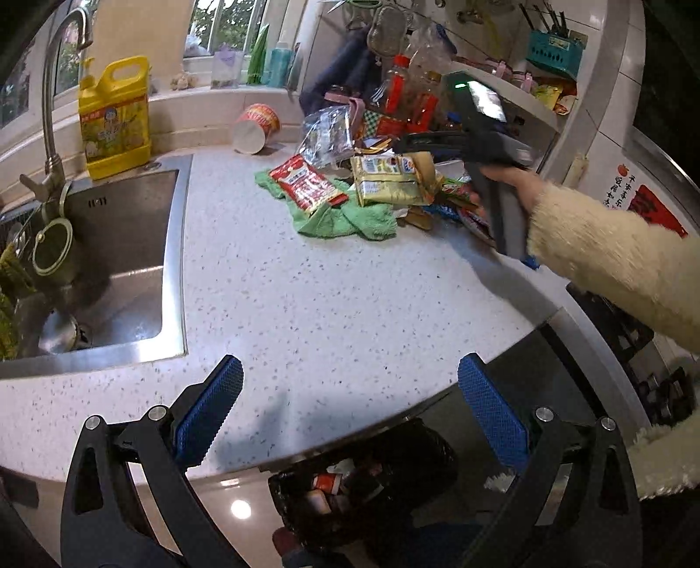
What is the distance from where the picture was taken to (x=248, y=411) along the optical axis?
0.161 m

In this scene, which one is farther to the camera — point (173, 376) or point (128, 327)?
point (128, 327)

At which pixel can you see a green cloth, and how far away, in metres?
(341, 216), 0.326 metres

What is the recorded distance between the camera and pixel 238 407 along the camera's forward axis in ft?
0.527

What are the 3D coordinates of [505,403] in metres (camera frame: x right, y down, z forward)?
(0.052, 0.040, 0.074)

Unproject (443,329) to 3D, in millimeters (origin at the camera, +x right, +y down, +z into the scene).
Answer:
(93, 45, 258)

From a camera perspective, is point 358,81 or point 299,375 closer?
point 299,375

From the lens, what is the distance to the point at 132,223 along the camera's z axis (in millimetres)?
381

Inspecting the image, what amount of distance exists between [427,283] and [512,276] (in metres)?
0.182

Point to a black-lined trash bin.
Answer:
(362, 476)

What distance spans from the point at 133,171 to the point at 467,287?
58.9 cm

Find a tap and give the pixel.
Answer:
[48,109]

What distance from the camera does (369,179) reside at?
0.339 metres

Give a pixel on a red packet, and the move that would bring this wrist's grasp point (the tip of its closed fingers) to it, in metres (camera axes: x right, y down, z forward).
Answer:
(307,184), offset (-0.060, -0.173, 0.219)

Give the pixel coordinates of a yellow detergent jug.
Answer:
(116,116)

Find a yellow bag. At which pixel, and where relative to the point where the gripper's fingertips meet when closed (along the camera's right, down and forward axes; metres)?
(389, 179), offset (0.051, -0.178, 0.212)

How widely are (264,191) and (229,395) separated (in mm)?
329

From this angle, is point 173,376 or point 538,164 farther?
point 538,164

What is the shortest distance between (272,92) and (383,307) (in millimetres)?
506

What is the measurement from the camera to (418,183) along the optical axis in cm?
34.8

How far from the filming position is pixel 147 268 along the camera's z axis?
0.461 meters

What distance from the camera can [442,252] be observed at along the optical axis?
358 millimetres

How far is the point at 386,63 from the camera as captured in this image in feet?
1.425
